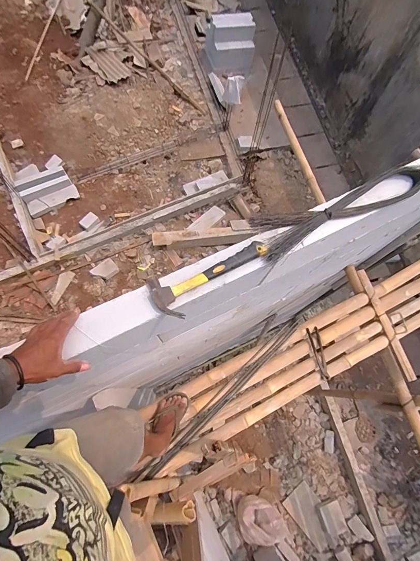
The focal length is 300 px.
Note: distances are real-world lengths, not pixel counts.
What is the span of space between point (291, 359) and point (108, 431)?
3.055 ft

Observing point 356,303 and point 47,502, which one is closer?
point 47,502

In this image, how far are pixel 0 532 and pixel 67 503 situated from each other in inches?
3.40

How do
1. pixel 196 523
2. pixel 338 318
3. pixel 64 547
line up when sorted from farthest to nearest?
pixel 196 523, pixel 338 318, pixel 64 547

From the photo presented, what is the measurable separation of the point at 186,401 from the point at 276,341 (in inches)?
18.81

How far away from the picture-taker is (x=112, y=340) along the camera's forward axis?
23.04 inches

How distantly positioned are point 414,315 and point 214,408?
106.9cm

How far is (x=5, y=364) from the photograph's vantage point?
44.8 centimetres

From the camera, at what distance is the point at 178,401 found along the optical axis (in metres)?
1.253

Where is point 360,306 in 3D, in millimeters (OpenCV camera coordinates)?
(721, 124, 1470)

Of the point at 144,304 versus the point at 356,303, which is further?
the point at 356,303

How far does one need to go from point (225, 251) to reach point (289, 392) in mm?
944

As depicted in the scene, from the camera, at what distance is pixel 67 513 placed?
11.31 inches

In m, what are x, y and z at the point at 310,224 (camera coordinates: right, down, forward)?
(0.218, -0.121, 0.665)

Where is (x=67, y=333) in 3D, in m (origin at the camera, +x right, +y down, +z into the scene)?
(-0.265, 0.097, 0.545)

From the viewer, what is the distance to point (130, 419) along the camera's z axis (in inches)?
29.96

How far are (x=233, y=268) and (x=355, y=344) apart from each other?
3.408 ft

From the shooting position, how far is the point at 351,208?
709mm

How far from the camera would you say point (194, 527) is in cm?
201.5

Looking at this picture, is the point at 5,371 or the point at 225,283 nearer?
the point at 5,371

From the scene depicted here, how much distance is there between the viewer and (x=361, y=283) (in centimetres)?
150.8

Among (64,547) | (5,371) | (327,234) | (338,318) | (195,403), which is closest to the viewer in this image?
(64,547)

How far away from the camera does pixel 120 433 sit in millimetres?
696
